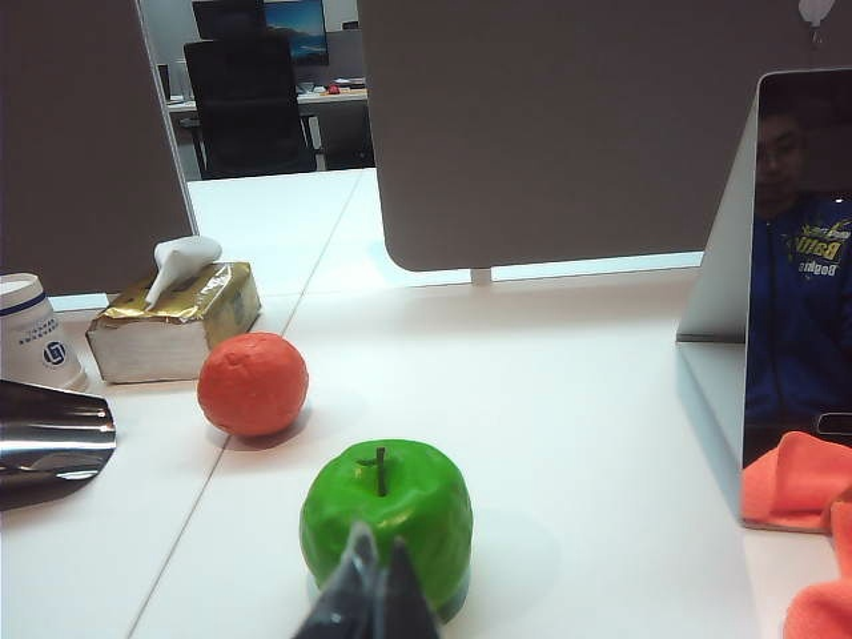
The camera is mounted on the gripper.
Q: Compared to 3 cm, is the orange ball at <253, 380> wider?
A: Yes
